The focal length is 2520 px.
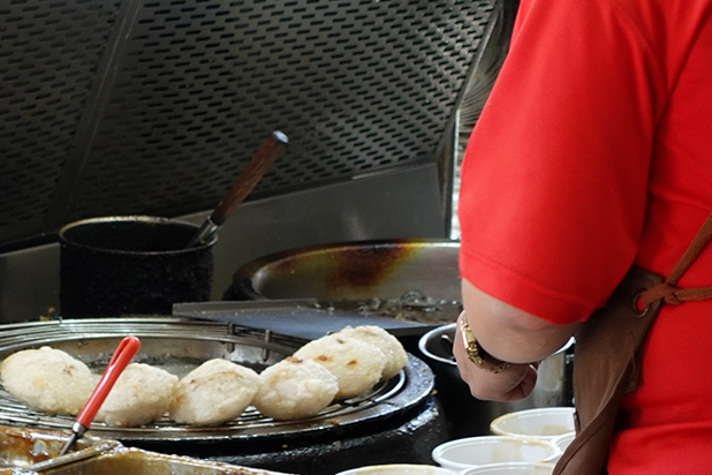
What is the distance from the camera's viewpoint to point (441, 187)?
26.7 ft

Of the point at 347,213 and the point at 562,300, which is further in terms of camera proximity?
the point at 347,213

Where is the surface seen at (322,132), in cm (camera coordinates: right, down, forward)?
(-10, -30, 707)

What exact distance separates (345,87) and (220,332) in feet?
5.65

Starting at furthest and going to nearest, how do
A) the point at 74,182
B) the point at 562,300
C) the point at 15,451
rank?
the point at 74,182 > the point at 15,451 > the point at 562,300

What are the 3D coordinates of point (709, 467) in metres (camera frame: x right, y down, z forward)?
(0.39, 0.25, 2.76)

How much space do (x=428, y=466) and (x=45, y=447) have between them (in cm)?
64

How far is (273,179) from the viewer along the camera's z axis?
7076 mm

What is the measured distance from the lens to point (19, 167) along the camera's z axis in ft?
18.6

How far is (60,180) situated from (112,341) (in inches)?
33.9

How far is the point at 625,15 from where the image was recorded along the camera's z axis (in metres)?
2.54

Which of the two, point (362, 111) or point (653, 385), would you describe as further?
point (362, 111)

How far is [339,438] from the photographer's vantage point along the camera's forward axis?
416 cm

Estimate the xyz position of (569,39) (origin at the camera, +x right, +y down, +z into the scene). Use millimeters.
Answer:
(218, -201, 2575)

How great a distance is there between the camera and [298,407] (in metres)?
4.23

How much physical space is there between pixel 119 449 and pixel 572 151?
4.30ft

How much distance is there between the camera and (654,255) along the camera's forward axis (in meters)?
2.79

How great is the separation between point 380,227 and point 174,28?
2276 millimetres

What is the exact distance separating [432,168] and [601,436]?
5.15 metres

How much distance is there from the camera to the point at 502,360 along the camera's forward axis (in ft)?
9.66

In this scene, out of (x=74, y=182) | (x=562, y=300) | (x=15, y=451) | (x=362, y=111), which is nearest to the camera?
(x=562, y=300)

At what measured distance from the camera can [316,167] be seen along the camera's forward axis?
7.29 meters

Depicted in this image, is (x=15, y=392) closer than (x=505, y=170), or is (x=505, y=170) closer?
(x=505, y=170)
